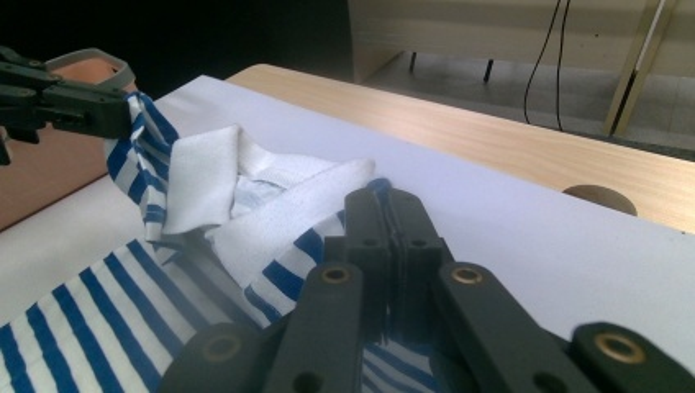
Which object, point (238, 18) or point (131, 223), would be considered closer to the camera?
point (131, 223)

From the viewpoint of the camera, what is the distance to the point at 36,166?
34.0 centimetres

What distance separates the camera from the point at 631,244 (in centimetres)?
21.4

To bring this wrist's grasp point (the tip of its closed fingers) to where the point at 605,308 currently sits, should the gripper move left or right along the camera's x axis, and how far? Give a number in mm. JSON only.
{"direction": "right", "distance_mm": 130}

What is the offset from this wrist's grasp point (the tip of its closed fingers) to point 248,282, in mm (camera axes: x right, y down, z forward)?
(-48, 28, 30)

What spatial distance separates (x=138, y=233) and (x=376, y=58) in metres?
1.833

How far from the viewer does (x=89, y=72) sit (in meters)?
0.479

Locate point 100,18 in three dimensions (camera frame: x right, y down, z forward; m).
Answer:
(-0.510, -0.367, 0.732)

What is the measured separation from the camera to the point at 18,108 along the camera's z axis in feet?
0.617

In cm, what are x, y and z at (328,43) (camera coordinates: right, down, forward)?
(-6.2, -51.7, 120.4)

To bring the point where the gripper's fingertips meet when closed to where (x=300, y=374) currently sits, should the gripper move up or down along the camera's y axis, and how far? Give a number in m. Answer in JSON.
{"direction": "down", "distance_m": 0.017}

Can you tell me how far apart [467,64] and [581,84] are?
20.88 inches

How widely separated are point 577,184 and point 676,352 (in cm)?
14.6

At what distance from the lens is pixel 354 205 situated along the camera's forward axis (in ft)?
0.332

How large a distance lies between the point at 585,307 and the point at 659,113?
1512mm

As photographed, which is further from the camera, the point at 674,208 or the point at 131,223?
the point at 131,223

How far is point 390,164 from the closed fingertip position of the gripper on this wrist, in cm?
20.4

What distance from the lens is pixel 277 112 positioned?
0.422 meters

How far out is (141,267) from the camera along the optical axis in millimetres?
272

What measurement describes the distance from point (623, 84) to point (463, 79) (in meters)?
0.698

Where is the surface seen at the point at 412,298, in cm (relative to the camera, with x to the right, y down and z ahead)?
(1.4, 2.3, 7.9)

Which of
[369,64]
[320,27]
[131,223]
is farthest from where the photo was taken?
[369,64]

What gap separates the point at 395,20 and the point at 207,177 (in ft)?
4.821

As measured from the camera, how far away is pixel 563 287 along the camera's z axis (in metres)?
0.202

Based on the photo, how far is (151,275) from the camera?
26.4 centimetres

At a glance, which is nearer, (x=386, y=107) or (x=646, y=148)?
(x=386, y=107)

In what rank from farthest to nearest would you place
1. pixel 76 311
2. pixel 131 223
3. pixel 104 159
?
1. pixel 104 159
2. pixel 131 223
3. pixel 76 311
